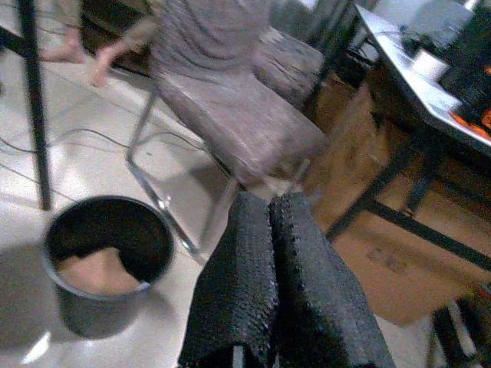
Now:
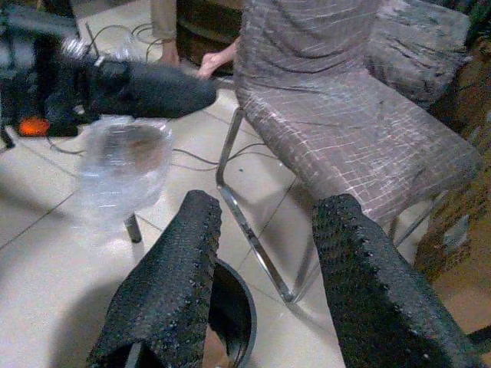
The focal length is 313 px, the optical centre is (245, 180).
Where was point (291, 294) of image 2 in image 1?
[196, 247]
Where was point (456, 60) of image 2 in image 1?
[313, 79]
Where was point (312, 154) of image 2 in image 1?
[216, 121]
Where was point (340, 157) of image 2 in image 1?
[235, 125]
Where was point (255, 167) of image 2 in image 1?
[161, 152]
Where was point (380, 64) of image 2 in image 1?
[262, 73]
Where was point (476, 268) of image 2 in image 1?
[323, 210]
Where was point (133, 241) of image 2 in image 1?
[45, 209]
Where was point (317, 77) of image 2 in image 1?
[218, 73]
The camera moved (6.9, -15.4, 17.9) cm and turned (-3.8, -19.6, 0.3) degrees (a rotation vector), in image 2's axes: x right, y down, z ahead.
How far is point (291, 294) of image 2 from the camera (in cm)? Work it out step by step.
Same point in image 1: (196, 247)
Lens distortion: small
Without the rotation = (196, 247) rotated by (3.8, 19.6, -0.3) degrees = (304, 226)
Parallax in y = 226 − 294 = -68 px
Pixels from centre = 226 − 180 = 46 px
Depth = (focal length × move down − pixels from centre × move ahead) / parallax = (313 × (-15.4) − 46 × 17.9) / (-68) = (-4820.2 − 823.4) / (-68) = -5643.6 / (-68) = 83.0 cm
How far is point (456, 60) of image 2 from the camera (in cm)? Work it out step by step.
Same point in image 1: (313, 79)
Lens distortion: small
Without the rotation = (313, 79) rotated by (3.8, 19.6, -0.3) degrees = (443, 37)
Parallax in y = 37 − 60 = -23 px
Pixels from centre = 37 − 180 = -143 px
Depth = (focal length × move down − pixels from centre × move ahead) / parallax = (313 × (-15.4) − (-143) × 17.9) / (-23) = (-4820.2 − (-2559.7)) / (-23) = -2260.5 / (-23) = 98.3 cm
